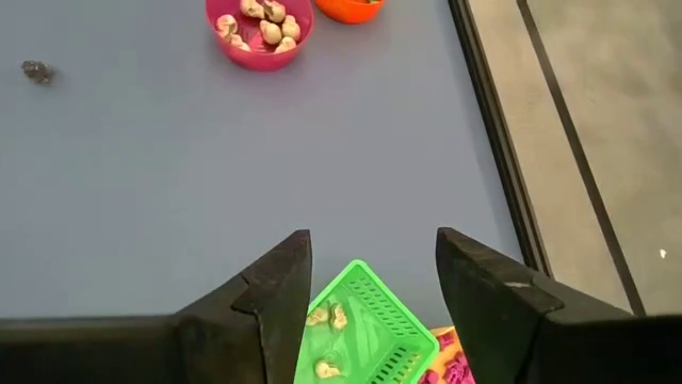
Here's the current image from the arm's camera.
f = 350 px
How far does the camera sit from the surface at (208, 93)? Report lengths in cm. Leave out the unit.
=> 38.5
Given the surface at (579, 272) and the surface at (246, 64), return the one closer to the camera.
=> surface at (246, 64)
Which has the larger depth value, the surface at (503, 171) or the surface at (568, 181)?
=> surface at (568, 181)
